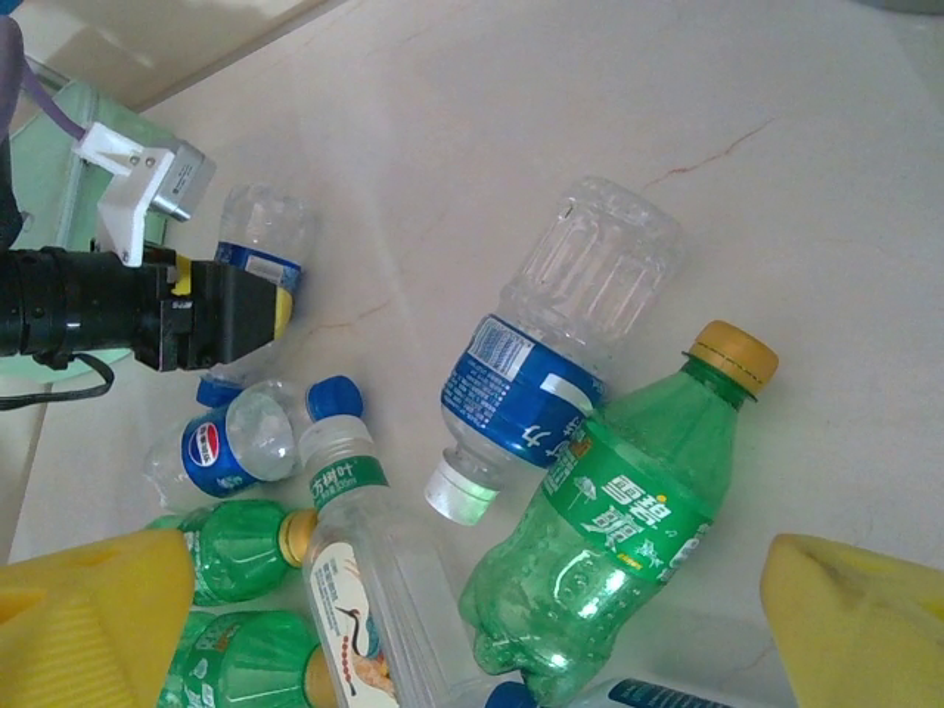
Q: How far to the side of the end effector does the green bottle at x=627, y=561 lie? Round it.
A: 5 cm right
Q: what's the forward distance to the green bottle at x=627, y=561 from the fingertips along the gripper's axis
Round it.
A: 8 cm
